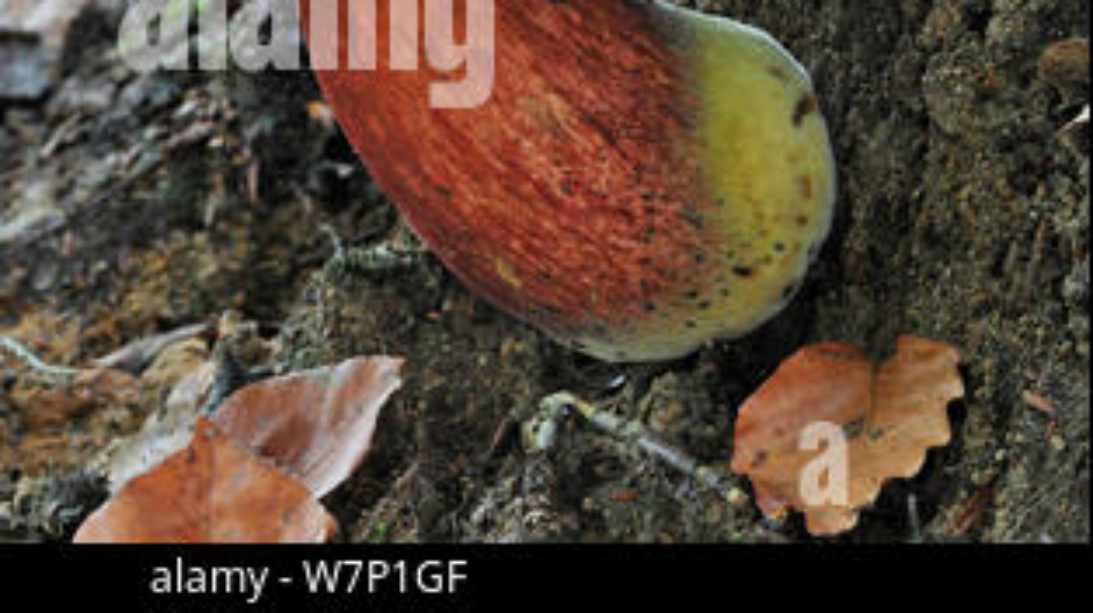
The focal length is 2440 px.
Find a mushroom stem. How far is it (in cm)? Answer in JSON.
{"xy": [586, 151], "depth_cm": 38.2}
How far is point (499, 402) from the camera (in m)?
0.42
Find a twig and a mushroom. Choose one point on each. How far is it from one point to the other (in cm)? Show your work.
Twig: pixel (635, 440), depth: about 39.3 cm
Mushroom: pixel (586, 64), depth: about 38.4 cm
Difference across the image: about 6.1 cm
Depth difference = 39.3 - 38.4 = 0.9 cm
Straight-line distance = sqrt(difference across the image^2 + depth difference^2) = sqrt(6.1^2 + 0.9^2) = 6.2 cm
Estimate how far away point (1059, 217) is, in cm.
35.2
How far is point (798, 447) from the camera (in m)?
0.37
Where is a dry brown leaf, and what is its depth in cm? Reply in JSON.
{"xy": [210, 499], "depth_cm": 38.3}
